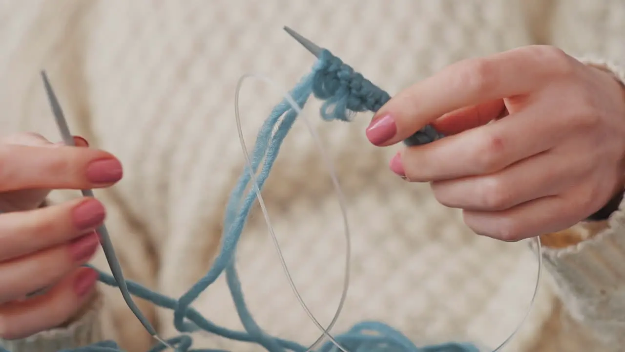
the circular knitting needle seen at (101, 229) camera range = 13.0 inches
